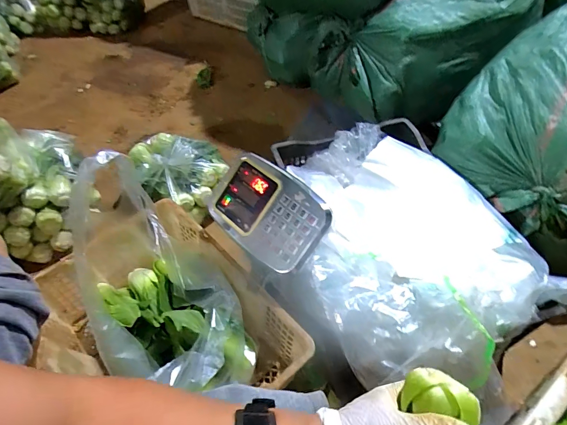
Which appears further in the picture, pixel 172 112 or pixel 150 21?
pixel 150 21

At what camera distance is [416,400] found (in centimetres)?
31.3

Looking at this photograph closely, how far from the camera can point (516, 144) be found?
83.9cm

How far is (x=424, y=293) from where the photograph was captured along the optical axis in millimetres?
634

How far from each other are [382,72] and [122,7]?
1.36 m

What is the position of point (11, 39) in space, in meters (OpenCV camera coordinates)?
(-1.289, -0.821, 1.678)

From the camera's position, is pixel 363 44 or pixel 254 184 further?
pixel 363 44

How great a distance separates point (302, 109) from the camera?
142.6cm

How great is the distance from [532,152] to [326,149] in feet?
1.54

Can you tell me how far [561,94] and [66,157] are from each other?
123.2cm

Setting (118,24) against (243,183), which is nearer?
(243,183)

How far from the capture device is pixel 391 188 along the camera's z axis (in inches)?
33.72

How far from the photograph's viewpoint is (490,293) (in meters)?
0.52

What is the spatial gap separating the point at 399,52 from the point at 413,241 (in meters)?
0.53

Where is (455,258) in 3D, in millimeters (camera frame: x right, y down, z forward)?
(355, 96, 766)

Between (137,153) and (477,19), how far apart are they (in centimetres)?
100.5

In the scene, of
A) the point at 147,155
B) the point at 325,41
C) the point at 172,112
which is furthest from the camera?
the point at 172,112

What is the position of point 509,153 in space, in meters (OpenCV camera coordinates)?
(0.508, -0.134, 0.840)

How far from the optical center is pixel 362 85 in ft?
3.52

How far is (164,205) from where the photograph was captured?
80.6 cm

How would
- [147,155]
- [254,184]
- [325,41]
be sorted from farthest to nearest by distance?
[325,41]
[147,155]
[254,184]

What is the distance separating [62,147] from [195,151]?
0.36 m

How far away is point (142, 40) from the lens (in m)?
1.71
